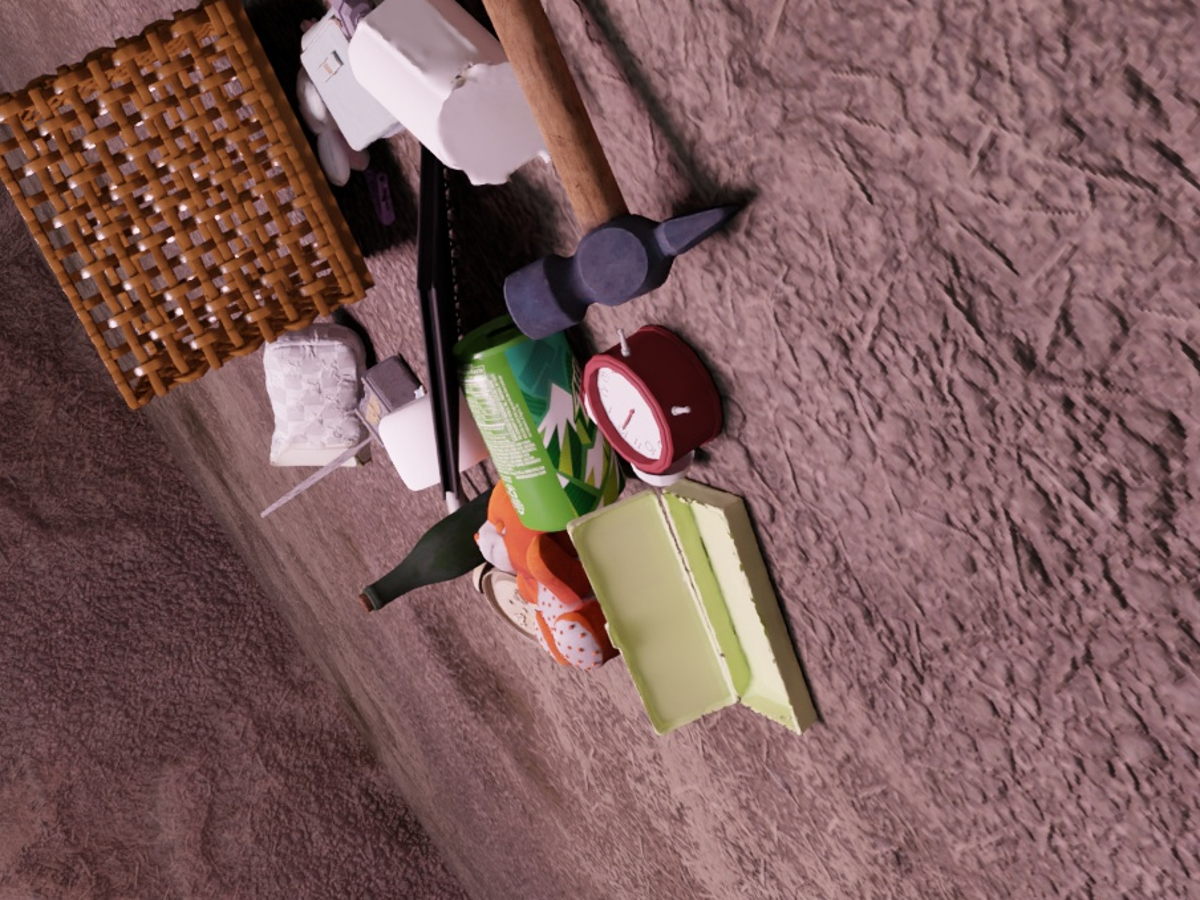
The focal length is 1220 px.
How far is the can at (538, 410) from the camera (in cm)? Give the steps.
Edges: (495, 318), (579, 516)
Physical size: about 15.3 cm
Apparent size = sqrt((579 - 495)^2 + (516 - 318)^2) = 215 px
Distance from the camera = focal length * physical size / apparent size = 1220 * 15.3 / 215 = 86.8 cm
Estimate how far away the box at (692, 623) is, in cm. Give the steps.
Edges: (699, 482), (781, 725)
Physical size: about 17.6 cm
Apparent size = sqrt((781 - 699)^2 + (725 - 482)^2) = 256 px
Distance from the camera = focal length * physical size / apparent size = 1220 * 17.6 / 256 = 83.9 cm
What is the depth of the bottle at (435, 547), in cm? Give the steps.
Edges: (359, 600), (487, 511)
Physical size: about 13.9 cm
Apparent size = sqrt((487 - 359)^2 + (600 - 511)^2) = 156 px
Distance from the camera = focal length * physical size / apparent size = 1220 * 13.9 / 156 = 108.7 cm
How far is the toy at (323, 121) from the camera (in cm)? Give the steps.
Edges: (298, 73), (367, 168)
Physical size: about 9.3 cm
Apparent size = sqrt((367 - 298)^2 + (168 - 73)^2) = 117 px
Distance from the camera = focal length * physical size / apparent size = 1220 * 9.3 / 117 = 97.0 cm
